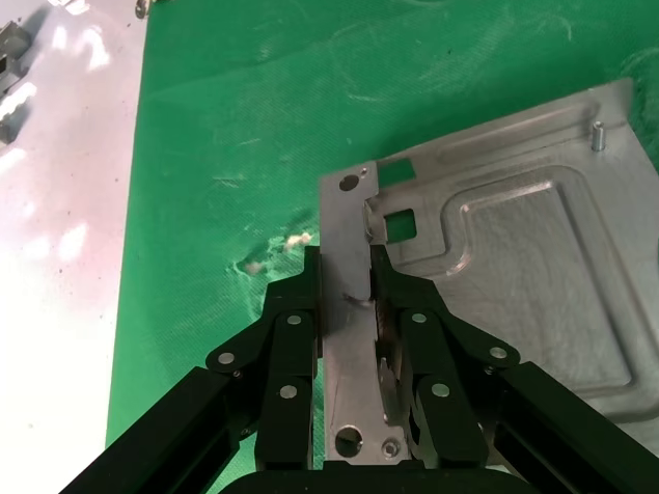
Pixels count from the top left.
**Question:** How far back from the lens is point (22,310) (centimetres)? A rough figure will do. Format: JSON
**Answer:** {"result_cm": 44}

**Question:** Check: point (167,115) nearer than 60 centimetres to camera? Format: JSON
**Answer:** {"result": true}

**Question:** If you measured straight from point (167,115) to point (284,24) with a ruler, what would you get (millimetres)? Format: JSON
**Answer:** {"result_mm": 86}

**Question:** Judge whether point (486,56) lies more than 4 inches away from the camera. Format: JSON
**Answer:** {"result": true}

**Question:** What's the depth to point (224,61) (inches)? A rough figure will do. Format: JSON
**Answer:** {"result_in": 10}

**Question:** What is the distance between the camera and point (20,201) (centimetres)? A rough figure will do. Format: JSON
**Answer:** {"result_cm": 48}

